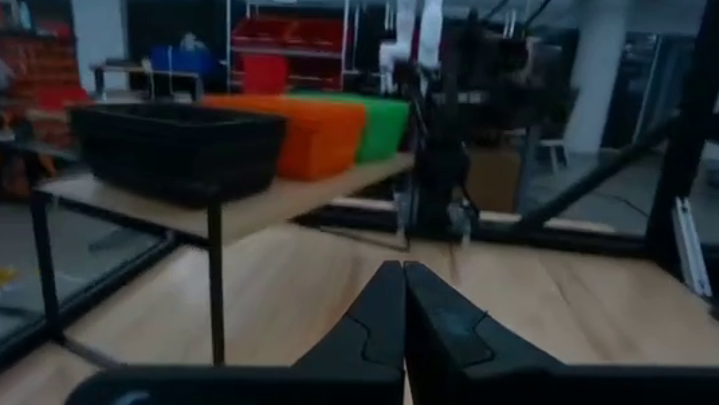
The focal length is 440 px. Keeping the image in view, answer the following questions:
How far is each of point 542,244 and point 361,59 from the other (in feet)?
10.850

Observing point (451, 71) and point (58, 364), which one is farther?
point (451, 71)

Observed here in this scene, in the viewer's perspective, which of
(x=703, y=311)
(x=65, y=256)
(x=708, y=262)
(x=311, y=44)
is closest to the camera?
(x=703, y=311)

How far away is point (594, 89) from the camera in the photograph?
4001 millimetres

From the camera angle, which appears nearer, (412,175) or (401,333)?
(401,333)

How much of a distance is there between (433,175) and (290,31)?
3455mm

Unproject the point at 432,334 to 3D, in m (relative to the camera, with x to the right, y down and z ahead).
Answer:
(0.012, 0.022, 0.072)

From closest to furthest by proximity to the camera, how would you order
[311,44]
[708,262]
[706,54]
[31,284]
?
[706,54] < [708,262] < [31,284] < [311,44]

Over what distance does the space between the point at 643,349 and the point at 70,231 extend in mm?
3141

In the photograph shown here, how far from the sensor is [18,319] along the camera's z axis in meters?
1.825

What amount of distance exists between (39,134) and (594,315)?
158.03 inches

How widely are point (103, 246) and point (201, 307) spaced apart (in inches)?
99.43

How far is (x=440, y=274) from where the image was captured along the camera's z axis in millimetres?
594

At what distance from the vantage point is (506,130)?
0.509 m

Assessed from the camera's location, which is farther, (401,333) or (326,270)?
(326,270)

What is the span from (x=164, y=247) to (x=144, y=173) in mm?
285

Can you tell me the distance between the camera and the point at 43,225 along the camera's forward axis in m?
0.371

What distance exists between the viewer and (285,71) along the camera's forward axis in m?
2.286

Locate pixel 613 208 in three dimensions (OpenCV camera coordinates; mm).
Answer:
(1900, 45, 3192)

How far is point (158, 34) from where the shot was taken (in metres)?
4.063

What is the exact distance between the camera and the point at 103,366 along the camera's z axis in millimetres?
369

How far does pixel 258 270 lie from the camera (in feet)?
1.873

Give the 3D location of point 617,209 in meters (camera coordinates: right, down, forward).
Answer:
(1.918, 0.054, 3.170)
